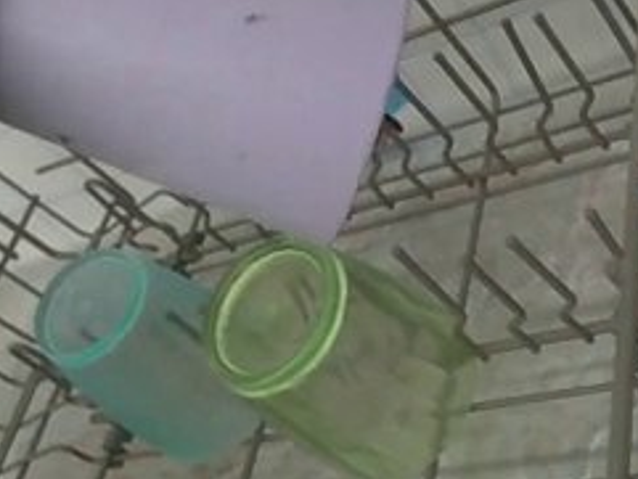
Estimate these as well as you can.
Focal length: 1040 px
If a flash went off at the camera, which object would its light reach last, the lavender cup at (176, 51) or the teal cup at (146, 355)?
The teal cup
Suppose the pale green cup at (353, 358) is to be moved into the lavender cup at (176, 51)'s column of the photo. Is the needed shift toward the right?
No
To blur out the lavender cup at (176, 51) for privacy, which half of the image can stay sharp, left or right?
Right
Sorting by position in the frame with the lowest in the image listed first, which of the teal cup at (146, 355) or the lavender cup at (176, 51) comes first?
The teal cup
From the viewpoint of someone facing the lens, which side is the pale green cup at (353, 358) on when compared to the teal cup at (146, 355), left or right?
Left
